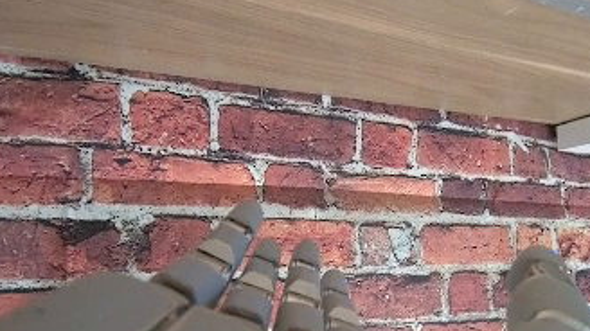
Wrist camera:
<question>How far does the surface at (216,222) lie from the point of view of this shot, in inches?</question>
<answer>19.2 in.</answer>
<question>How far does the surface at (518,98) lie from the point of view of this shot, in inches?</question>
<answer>22.6 in.</answer>
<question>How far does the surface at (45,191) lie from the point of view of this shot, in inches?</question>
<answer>17.8 in.</answer>
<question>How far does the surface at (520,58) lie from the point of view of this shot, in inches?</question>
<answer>17.8 in.</answer>
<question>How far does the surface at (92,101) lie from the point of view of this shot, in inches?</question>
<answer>18.4 in.</answer>
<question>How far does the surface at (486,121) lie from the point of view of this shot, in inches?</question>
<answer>25.7 in.</answer>
